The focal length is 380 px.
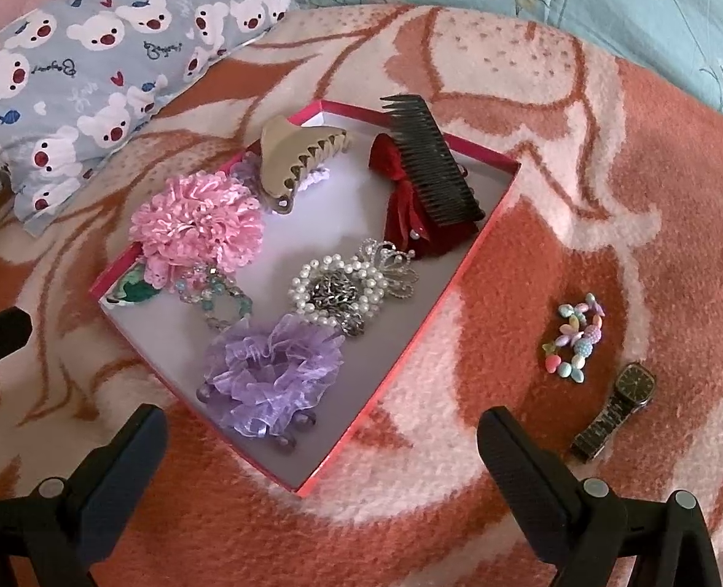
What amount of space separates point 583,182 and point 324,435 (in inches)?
12.36

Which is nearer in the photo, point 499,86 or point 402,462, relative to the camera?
point 402,462

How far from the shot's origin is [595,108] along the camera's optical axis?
1.107 feet

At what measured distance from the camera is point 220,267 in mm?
240

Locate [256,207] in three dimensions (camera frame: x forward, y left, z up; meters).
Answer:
(0.259, 0.075, 0.062)

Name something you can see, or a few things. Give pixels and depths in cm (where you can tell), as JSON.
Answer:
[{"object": "shallow red box", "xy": [391, 329], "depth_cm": 22.2}, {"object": "pearl brooch", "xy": [340, 293], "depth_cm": 22.7}, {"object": "wristwatch", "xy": [613, 410], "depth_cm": 18.6}, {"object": "red bow", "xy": [405, 210], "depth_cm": 25.5}, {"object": "pastel bead bracelet", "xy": [575, 338]}, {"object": "dark comb", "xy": [435, 161], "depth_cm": 28.2}]

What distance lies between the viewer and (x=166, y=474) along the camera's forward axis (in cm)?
17.1

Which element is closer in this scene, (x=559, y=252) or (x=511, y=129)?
(x=559, y=252)

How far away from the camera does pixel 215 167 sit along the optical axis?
0.341 m

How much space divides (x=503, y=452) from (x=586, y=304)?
0.197m

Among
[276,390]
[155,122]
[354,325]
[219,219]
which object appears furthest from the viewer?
[155,122]

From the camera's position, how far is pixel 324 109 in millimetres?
351

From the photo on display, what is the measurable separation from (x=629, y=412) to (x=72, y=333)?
0.381 metres

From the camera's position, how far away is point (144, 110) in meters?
0.403

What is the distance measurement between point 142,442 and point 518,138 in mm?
376

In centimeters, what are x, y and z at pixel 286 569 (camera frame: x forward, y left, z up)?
(14.8, 3.3, -13.7)

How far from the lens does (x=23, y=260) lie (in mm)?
304

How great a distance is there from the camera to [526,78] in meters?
0.364
